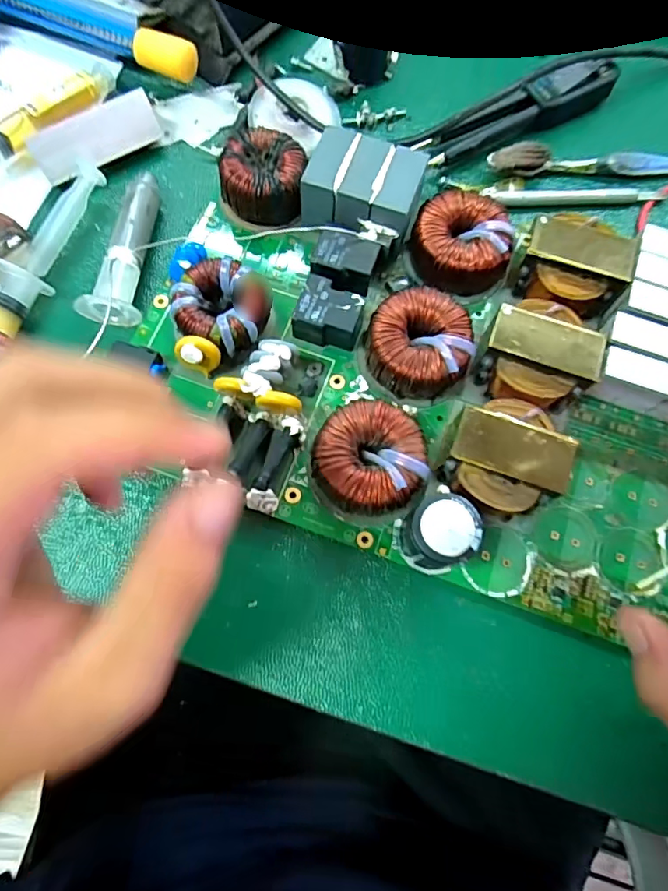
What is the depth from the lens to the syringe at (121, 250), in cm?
28.3
